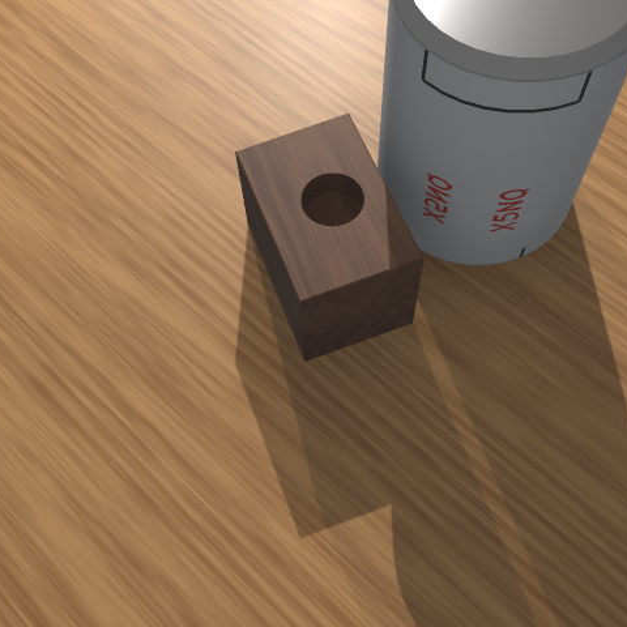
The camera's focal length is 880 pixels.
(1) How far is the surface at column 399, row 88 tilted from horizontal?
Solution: 90°
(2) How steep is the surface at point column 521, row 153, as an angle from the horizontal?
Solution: 90°
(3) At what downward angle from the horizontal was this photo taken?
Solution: 64°
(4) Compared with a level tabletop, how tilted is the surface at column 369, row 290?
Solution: 90°
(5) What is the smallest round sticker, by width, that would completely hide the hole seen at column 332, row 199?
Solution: 0.8 in
